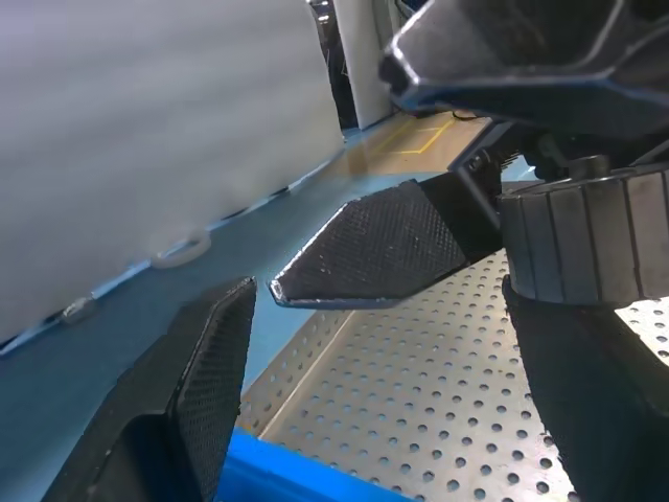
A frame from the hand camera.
Prompt: Say which is more distant from the camera: the spot at pixel x=470, y=62 or the spot at pixel x=56, y=332.
Response: spot at pixel x=56, y=332

Prompt: Tell which is farther away: the spot at pixel x=206, y=221 or the spot at pixel x=486, y=50.
Response: spot at pixel x=206, y=221

Prompt: Range to the spot at pixel x=319, y=118? (in mm) A rough figure will do. Just the number.
Response: 859

Prompt: So how far away from us is the spot at pixel x=351, y=273 in this picture? (in mm) A rough figure will do. Just the number.
Response: 109

Prompt: If I'm looking through this camera, how far away is the spot at pixel x=600, y=55? (in mm) A rough figure will do. Just the number.
Response: 67

Prompt: Give the 3D distance separating the spot at pixel x=470, y=62 and the spot at pixel x=600, y=55. (in mm) A rough figure will do. Just the number.
Response: 21

